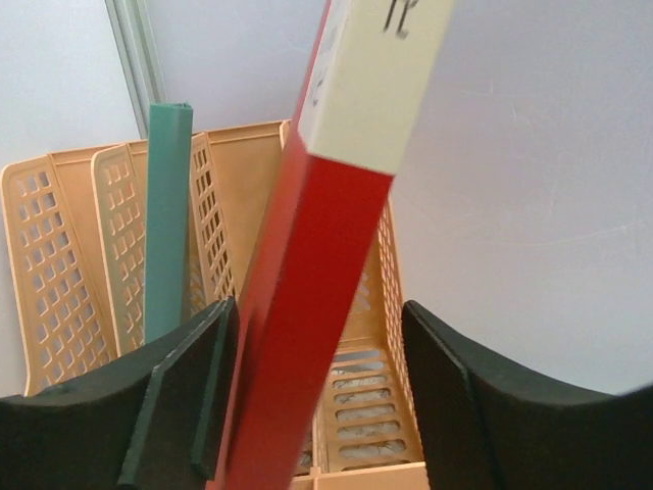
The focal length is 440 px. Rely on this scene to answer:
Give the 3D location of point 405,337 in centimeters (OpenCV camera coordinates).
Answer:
(2.6, 3.0, 14.4)

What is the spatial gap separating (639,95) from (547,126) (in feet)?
0.24

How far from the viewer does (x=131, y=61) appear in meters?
0.52

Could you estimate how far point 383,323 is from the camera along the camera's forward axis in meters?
0.50

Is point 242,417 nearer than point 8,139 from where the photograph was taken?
Yes

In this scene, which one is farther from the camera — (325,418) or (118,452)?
(325,418)

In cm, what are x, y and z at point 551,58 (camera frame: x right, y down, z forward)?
(19.8, -16.4, 38.6)

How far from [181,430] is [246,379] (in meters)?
0.02

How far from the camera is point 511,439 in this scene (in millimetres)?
66

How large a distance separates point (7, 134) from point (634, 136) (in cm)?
56.5

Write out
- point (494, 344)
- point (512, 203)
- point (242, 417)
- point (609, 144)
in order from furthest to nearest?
point (494, 344) → point (512, 203) → point (609, 144) → point (242, 417)

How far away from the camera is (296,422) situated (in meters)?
0.11

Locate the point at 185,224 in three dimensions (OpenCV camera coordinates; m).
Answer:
(-0.073, -0.011, 0.226)

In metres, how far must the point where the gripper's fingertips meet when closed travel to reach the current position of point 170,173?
0.11

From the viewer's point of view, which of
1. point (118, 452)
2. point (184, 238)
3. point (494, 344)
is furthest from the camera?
point (494, 344)

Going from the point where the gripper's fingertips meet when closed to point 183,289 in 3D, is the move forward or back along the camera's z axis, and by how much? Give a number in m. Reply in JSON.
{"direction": "forward", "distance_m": 0.093}

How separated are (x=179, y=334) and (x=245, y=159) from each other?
35.7cm

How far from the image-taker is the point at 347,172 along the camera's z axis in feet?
0.29

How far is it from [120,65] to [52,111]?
11.5 centimetres

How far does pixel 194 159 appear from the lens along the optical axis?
0.39 metres

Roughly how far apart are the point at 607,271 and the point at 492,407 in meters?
0.42

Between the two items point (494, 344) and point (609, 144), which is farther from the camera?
point (494, 344)

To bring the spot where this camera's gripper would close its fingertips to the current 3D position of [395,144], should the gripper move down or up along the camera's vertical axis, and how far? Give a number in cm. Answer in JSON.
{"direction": "up", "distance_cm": 4.0}

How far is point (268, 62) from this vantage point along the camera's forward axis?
48.1 centimetres

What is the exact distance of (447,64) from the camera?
41.7 cm

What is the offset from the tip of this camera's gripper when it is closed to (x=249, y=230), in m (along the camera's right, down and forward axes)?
(-0.079, -0.036, 0.319)

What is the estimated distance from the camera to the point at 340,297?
0.10m
